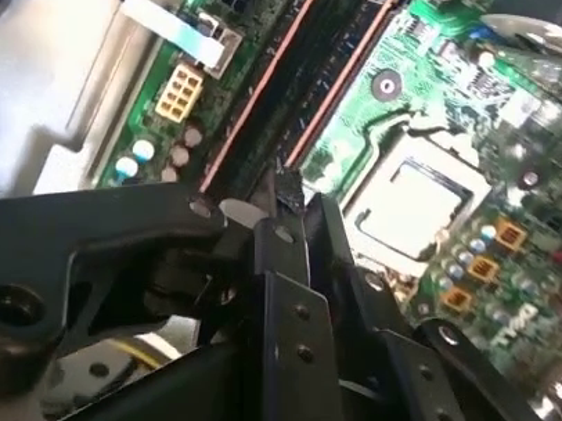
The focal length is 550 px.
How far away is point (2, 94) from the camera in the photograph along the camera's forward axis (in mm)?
221

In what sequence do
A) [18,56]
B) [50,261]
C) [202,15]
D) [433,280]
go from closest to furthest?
[50,261] < [202,15] < [18,56] < [433,280]

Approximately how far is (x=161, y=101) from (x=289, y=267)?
114 millimetres

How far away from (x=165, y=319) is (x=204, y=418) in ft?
0.13

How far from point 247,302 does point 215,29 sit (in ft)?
0.40

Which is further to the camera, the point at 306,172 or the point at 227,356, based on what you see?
the point at 306,172

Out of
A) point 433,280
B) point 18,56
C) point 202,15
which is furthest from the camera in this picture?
point 433,280

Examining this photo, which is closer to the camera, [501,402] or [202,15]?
[501,402]

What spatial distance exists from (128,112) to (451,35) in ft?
0.41

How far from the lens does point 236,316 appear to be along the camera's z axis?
0.334 ft

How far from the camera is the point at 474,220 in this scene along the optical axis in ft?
0.77

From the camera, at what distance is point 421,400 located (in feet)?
0.27

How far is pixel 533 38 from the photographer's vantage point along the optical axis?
161 mm

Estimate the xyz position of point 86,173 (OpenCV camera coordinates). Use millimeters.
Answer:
(-81, -15, 227)

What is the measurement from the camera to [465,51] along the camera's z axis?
208mm

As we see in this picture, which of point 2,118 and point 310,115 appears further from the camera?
point 2,118

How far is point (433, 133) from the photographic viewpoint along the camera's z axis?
0.22 m

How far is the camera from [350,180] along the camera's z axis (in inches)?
8.90

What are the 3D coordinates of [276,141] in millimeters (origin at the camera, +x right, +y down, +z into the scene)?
(-2, -26, 207)

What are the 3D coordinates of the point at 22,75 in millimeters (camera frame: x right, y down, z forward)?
(-103, -54, 218)

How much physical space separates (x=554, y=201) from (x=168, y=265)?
0.19m

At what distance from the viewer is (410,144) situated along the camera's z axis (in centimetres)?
21.7

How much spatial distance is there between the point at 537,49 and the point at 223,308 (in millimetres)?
129
